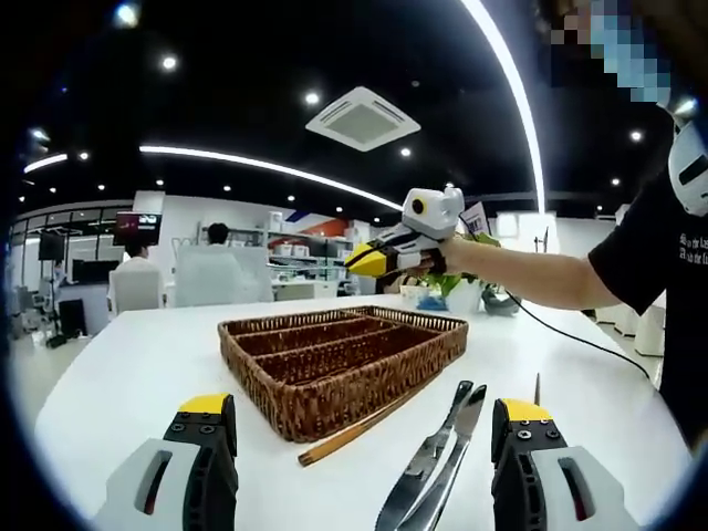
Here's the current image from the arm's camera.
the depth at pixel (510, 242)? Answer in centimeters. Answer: Around 388.2 centimeters.
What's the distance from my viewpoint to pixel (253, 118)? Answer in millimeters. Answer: I'd say 1926 millimeters.
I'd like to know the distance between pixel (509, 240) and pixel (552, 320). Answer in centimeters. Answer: 409.8 centimeters or so.
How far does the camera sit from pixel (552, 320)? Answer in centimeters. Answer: About 59.2 centimeters from the camera.
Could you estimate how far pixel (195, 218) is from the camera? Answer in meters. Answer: Pixel (195, 218) sits about 3.248 meters away.
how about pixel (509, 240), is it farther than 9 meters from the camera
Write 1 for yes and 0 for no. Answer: 0
